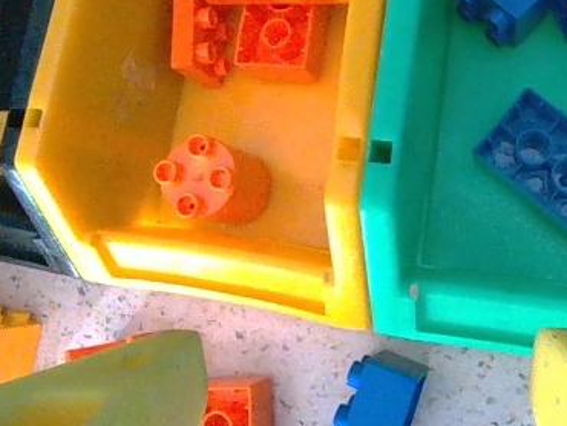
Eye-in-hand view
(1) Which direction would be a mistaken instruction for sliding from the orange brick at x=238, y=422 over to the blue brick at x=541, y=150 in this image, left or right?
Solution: left
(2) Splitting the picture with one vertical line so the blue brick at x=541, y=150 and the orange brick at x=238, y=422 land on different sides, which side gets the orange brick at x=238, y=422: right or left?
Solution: left
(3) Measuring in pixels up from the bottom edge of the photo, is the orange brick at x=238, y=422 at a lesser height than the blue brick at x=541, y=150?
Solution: yes
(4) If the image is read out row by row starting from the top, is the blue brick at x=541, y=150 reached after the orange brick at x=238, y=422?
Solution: no
